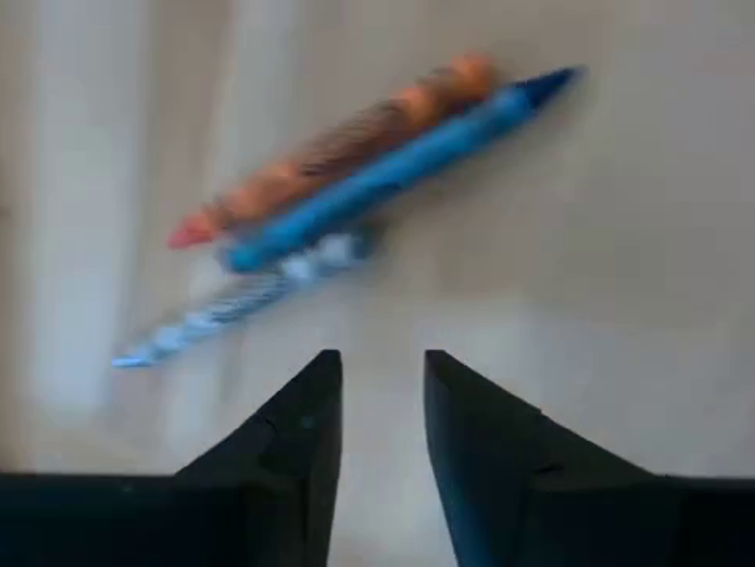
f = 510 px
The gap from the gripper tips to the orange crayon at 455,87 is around 2.5 inches.
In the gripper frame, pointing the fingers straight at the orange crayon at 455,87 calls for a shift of 0.6 inches to the right and 2.3 inches up.
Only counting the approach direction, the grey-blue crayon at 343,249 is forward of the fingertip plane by 1.0 inches.
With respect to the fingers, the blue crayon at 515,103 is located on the right.
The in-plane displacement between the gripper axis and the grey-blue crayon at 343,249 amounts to 0.4 inches to the left and 0.8 inches up.
